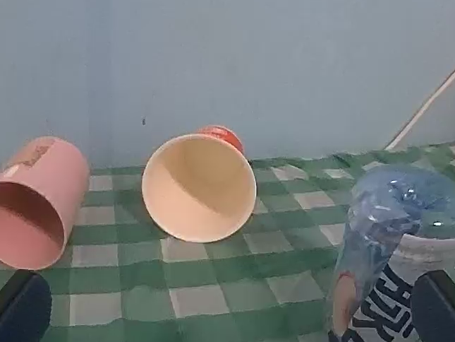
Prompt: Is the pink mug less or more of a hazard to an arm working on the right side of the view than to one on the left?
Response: less

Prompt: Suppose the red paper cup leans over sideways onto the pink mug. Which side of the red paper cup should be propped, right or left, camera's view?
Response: left

